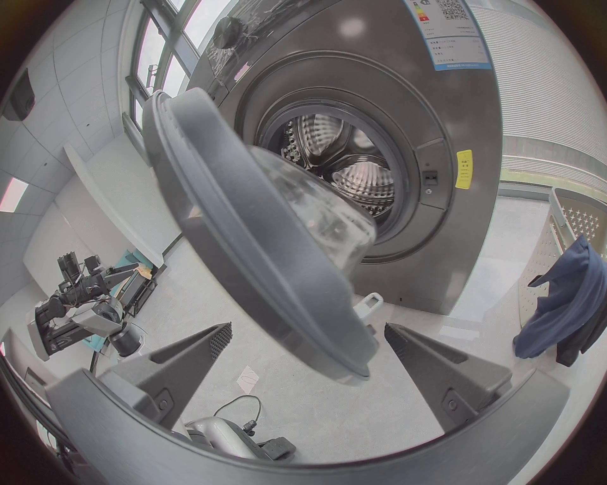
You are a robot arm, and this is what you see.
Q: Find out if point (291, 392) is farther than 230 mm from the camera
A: Yes
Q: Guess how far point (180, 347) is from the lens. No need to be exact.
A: 55 mm
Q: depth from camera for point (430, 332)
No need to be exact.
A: 389 mm
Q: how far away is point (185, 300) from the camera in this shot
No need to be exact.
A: 1161 mm
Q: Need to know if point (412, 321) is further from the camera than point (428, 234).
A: Yes
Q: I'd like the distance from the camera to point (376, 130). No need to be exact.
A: 179 mm
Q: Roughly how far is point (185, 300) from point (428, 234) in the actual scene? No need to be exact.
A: 1599 mm
